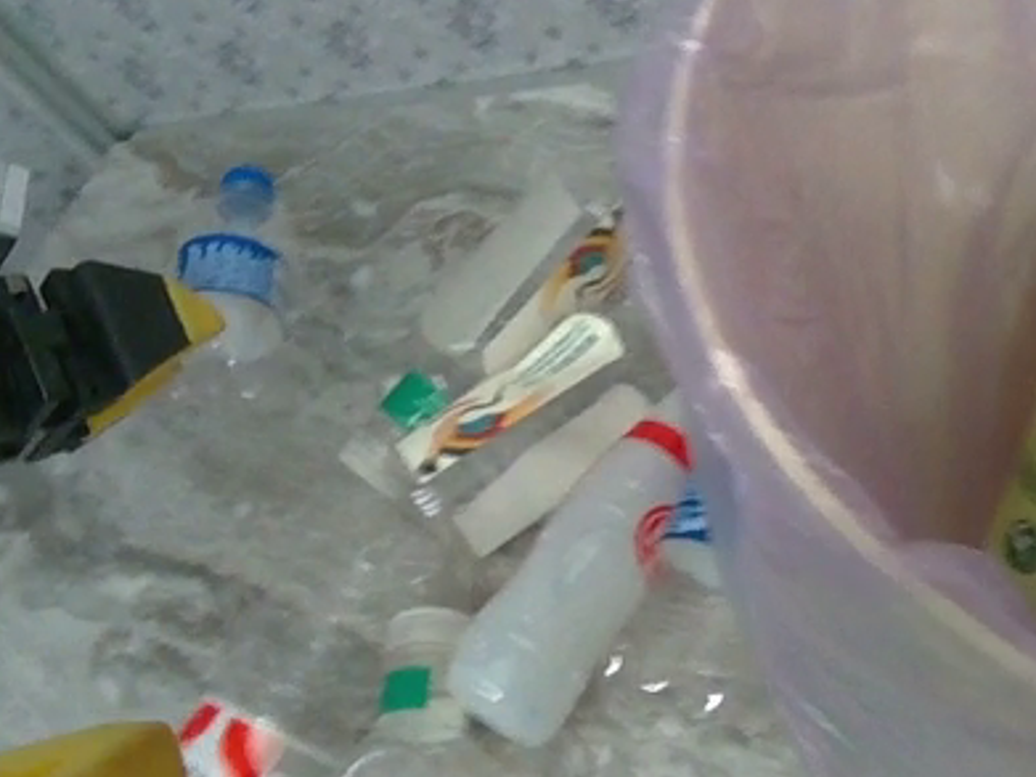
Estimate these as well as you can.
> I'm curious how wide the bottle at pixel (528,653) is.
5.0 centimeters
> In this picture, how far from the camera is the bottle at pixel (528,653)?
41.4 centimeters
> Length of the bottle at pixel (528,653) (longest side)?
15.0 centimeters
